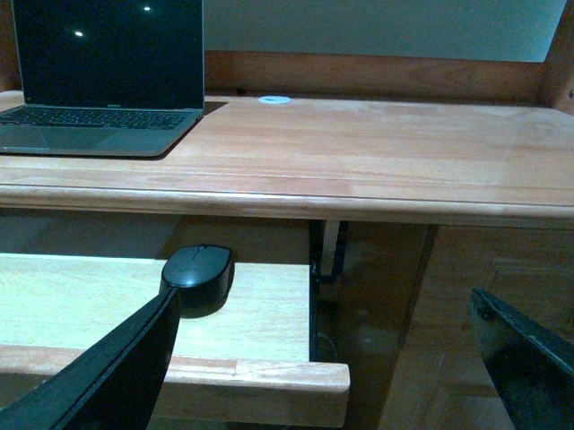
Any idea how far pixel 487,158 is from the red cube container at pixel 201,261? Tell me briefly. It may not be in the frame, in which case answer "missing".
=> missing
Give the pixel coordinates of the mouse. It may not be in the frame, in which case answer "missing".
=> 198,270
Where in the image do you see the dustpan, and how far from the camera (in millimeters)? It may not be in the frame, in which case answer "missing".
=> missing
